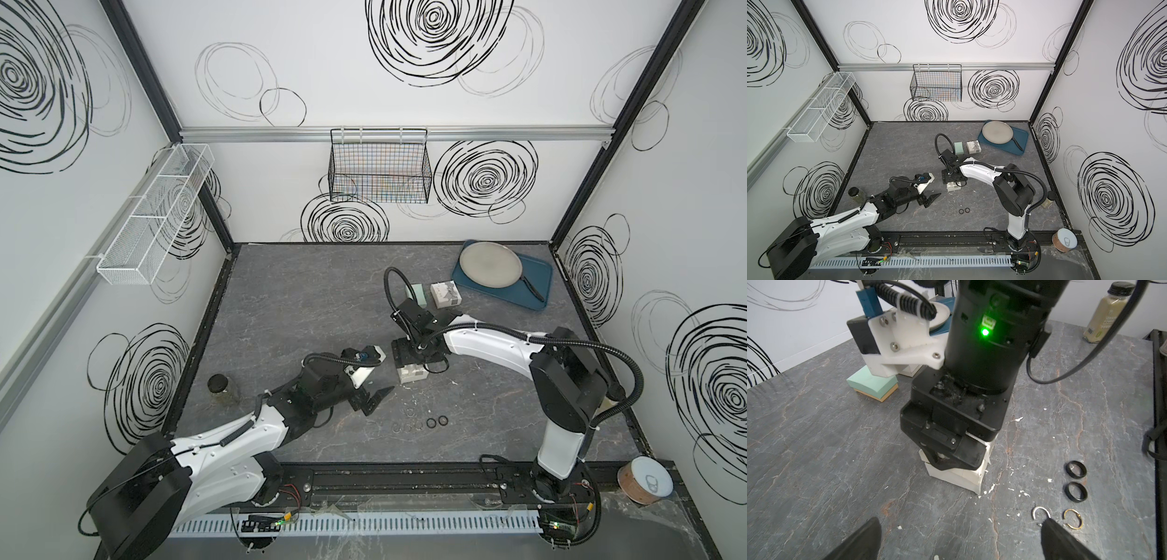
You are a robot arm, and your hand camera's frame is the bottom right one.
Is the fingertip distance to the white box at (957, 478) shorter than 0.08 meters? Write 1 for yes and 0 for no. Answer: 0
